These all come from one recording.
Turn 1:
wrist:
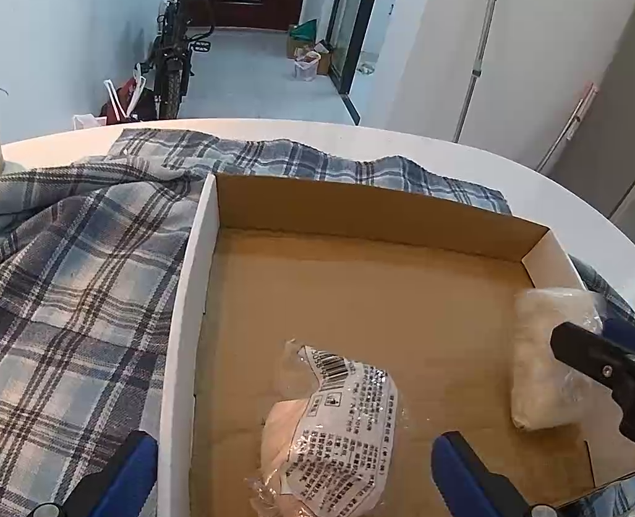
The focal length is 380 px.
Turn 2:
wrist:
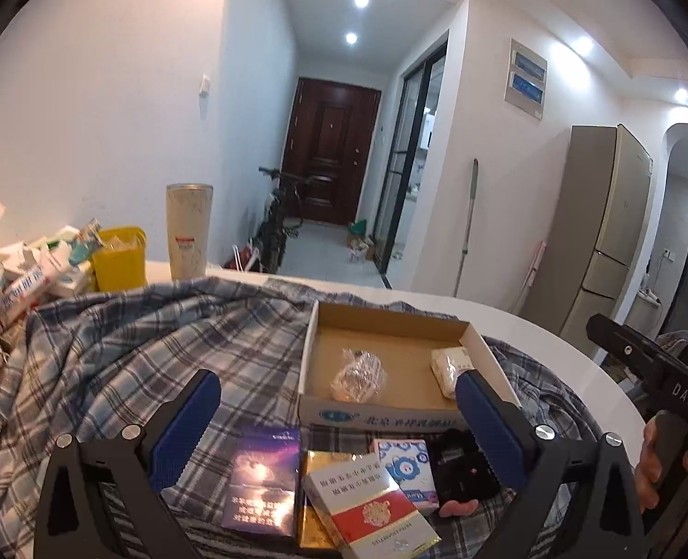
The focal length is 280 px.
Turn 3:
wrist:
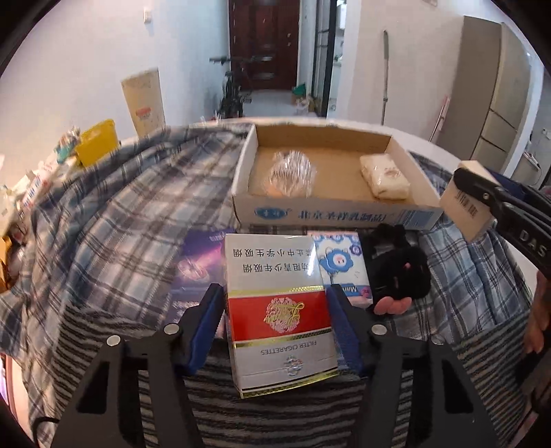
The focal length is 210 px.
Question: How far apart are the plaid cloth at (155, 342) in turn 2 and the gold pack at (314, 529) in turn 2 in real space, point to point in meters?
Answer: 0.25

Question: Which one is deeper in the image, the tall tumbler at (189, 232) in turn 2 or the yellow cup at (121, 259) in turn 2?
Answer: tall tumbler

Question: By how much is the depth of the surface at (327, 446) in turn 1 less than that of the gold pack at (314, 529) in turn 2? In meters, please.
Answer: 0.03

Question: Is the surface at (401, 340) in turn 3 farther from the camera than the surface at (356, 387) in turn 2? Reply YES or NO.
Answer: NO

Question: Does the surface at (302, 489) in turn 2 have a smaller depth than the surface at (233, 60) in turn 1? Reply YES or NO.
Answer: YES

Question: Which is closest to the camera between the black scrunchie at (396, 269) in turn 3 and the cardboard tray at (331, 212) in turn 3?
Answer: black scrunchie

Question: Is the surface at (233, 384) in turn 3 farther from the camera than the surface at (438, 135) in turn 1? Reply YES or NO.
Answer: NO

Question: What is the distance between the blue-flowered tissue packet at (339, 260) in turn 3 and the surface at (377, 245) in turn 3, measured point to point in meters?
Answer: 0.07

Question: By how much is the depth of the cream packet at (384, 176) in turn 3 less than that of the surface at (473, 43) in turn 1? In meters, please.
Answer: 0.94

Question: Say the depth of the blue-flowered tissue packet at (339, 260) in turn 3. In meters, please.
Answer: 0.17

